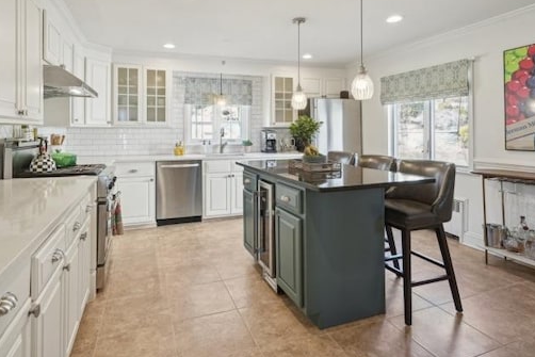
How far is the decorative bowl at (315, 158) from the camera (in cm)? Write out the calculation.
Opposite edges: (302, 158), (326, 158)
Real size ≈ 19.4 cm
Size in the image = 326 − 302 = 24 px
Focal length ≈ 320 px
Depth = focal length × real size / size in the image = 320 × 19.4 / 24 = 258.7 cm
